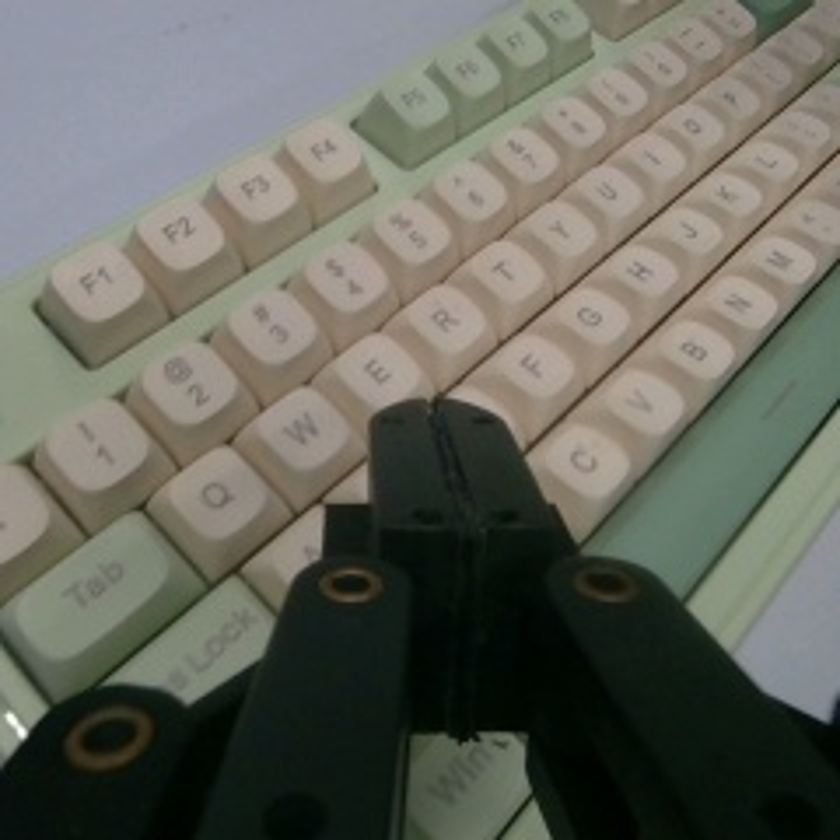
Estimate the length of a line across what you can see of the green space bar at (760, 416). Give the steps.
Actual size: about 1.7 cm
Edges: (729, 388), (797, 449)
Size in the image = sqrt((797 - 729)^2 + (449 - 388)^2) = 91 px
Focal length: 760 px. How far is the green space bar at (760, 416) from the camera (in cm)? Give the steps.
Distance = focal length * actual size / size in the image = 760 * 1.7 / 91 = 14.2 cm
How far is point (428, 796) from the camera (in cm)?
10.5
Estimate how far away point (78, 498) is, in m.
0.120
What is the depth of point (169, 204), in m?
0.147
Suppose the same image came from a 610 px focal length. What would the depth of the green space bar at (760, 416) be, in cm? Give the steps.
Distance = focal length * actual size / size in the image = 610 * 1.7 / 91 = 11.4 cm
